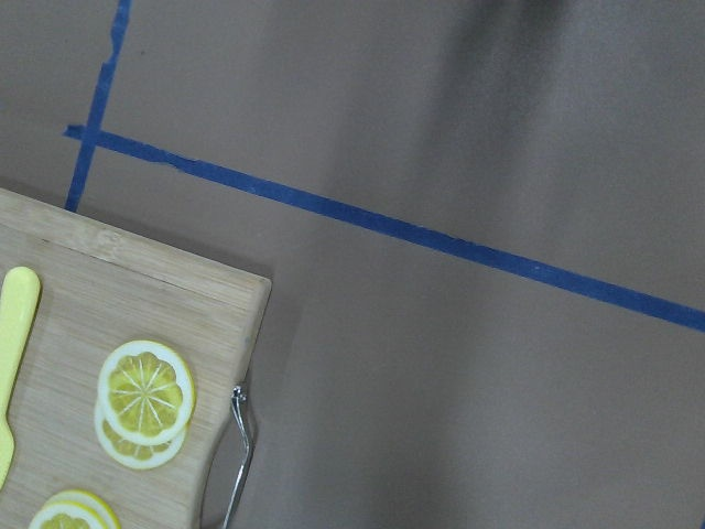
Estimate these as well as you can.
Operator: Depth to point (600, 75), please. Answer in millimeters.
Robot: 259
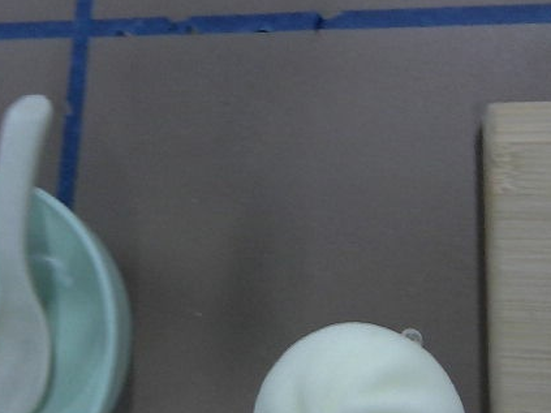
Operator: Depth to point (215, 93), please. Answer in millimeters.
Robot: 308
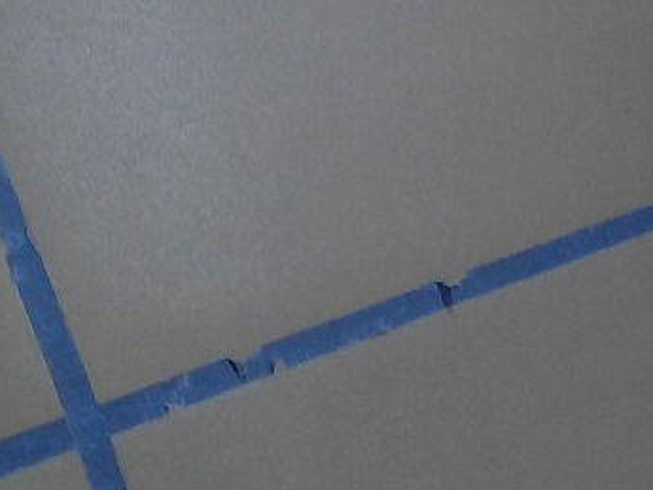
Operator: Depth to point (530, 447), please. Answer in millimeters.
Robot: 285
